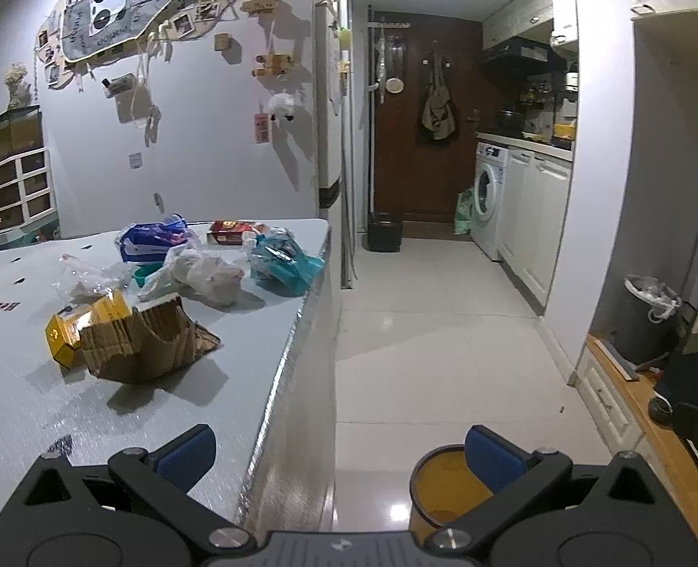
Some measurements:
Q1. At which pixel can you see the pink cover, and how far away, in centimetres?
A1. Not visible.

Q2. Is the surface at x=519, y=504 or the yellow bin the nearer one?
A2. surface at x=519, y=504

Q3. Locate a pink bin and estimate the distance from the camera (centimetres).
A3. No pink bin in view.

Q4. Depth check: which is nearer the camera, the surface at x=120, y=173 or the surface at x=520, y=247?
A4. surface at x=120, y=173

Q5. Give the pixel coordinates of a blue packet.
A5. x=151, y=236

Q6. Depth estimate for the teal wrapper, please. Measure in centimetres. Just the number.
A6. 43.2

